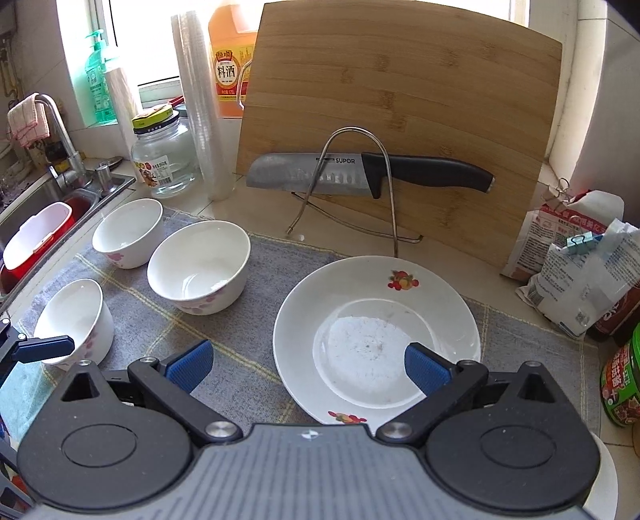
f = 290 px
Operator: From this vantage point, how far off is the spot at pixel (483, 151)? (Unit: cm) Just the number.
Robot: 22.5
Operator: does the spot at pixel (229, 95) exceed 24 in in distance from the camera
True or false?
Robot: false
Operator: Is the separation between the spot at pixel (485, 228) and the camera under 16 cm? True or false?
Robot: false
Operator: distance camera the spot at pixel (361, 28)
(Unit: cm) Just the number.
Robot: 23.0
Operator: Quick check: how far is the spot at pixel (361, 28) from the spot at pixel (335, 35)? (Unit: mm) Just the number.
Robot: 31
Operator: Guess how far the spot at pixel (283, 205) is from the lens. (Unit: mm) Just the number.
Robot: 417
